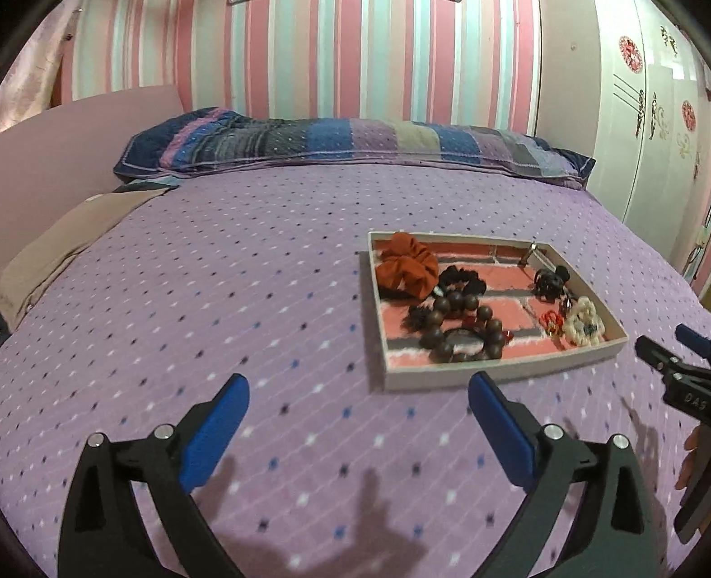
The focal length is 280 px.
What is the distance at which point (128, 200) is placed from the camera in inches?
26.34

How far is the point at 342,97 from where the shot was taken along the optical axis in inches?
51.87

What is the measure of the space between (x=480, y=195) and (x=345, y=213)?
1.371 ft

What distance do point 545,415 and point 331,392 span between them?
0.206 m

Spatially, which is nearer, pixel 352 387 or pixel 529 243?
pixel 352 387

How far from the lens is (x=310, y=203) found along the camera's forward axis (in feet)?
1.940

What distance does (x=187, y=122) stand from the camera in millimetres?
1045

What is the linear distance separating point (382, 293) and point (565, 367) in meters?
0.238

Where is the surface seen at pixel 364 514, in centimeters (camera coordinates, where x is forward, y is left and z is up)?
(14.5, -0.6, -15.4)

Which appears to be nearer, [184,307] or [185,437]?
[185,437]

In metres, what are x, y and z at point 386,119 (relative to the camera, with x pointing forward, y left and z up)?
(1.393, -0.177, 0.981)

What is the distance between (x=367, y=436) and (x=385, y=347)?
2.99 inches

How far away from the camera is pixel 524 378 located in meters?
0.235

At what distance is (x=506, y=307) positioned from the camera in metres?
0.324

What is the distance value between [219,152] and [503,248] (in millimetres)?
1048

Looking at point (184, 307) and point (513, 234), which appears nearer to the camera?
point (184, 307)

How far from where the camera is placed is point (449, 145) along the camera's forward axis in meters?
0.917

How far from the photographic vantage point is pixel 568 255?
0.445m

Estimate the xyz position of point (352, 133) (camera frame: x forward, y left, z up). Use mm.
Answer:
(915, 11, 575)

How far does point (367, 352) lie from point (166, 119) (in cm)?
177.3

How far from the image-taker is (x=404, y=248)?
1.117 feet

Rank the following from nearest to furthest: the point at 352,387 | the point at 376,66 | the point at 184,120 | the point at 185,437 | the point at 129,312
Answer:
1. the point at 185,437
2. the point at 352,387
3. the point at 129,312
4. the point at 184,120
5. the point at 376,66

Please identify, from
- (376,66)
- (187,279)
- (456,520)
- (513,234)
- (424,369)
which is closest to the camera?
(456,520)
